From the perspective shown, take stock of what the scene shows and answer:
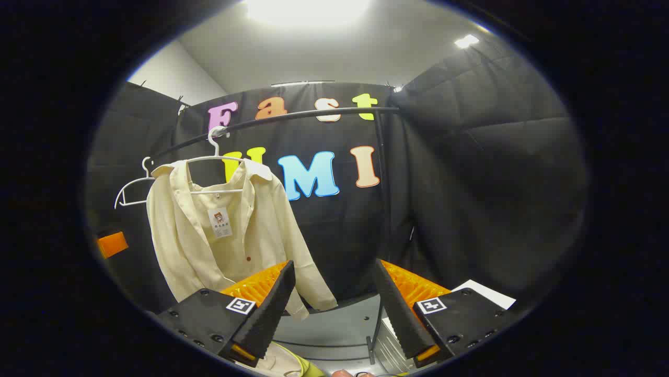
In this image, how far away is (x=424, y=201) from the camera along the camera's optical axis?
2.966 ft

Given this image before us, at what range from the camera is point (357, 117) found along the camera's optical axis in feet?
3.376

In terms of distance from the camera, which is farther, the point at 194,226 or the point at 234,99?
the point at 234,99

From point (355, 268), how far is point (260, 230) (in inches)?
38.91

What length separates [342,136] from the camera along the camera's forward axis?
1009 millimetres

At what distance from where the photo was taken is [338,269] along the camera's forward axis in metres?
1.070

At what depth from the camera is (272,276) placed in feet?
0.357

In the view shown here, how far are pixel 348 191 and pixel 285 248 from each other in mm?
680

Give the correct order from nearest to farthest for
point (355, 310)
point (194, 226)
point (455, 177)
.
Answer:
point (194, 226) → point (455, 177) → point (355, 310)

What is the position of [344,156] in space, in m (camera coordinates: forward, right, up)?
(1.020, 0.055, 0.254)

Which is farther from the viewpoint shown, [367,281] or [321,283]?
[367,281]

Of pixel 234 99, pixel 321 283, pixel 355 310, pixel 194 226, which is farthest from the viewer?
pixel 355 310

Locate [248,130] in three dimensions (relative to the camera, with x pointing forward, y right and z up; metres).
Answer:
(0.874, -0.550, 0.440)

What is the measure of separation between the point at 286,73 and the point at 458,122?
2.228 metres

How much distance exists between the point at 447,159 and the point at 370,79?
105.5 cm

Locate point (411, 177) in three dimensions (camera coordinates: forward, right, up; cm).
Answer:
(103.5, 50.4, 11.7)

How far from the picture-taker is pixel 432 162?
826mm

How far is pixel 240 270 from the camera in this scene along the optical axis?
0.350 metres

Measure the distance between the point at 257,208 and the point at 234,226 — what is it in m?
0.085

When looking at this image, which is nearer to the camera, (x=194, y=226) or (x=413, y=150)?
(x=194, y=226)

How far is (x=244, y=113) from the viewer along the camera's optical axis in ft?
2.806

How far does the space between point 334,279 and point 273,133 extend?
1.195 meters

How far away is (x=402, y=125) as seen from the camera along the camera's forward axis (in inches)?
40.95
